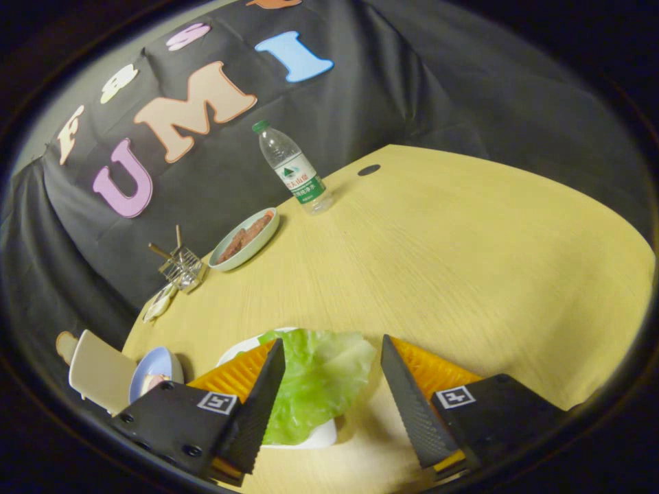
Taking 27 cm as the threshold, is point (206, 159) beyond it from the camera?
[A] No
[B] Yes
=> B
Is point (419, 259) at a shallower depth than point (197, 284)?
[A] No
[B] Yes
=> B
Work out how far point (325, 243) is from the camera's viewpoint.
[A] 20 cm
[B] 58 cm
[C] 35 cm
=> C
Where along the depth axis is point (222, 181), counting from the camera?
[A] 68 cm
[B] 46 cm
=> A
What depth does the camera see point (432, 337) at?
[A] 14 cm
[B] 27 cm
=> A
